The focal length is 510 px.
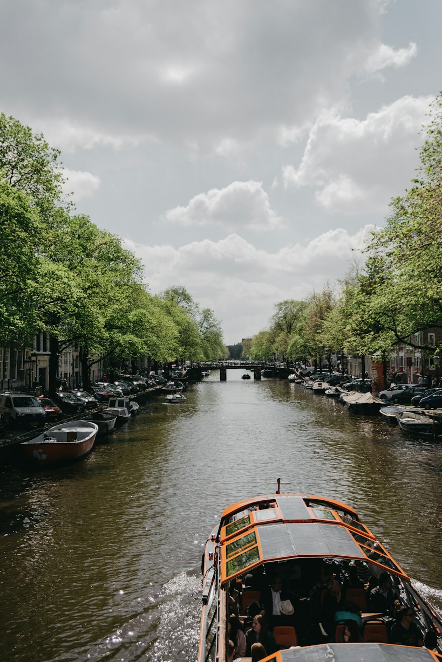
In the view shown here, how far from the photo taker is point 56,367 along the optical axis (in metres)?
42.1

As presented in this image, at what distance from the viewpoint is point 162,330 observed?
7830 centimetres

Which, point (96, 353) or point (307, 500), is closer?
point (307, 500)

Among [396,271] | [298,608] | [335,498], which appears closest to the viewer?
[298,608]

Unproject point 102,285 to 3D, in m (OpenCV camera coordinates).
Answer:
(-10.00, -3.78, 42.99)

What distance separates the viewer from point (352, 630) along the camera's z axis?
798 cm

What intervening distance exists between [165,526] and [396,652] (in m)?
12.3

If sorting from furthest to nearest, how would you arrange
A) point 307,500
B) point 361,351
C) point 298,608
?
point 361,351 > point 307,500 > point 298,608

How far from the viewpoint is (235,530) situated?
1102 centimetres

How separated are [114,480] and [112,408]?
20001mm

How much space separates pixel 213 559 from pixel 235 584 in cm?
189

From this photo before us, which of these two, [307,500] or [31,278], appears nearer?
[307,500]

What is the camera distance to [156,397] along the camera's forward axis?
7000 cm

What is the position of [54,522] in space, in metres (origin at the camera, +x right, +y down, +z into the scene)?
(-5.83, 6.69, 17.79)

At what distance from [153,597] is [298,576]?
4.17 m

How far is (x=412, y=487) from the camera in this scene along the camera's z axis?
22.4m

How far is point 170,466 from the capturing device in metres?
27.1

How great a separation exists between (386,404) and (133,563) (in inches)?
1481

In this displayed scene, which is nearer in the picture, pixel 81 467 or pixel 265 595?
pixel 265 595

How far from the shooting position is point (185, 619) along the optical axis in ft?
37.1

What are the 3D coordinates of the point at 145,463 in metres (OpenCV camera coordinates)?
(-4.10, 7.19, 27.69)

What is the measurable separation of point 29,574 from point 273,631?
824 cm

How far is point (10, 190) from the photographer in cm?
2596
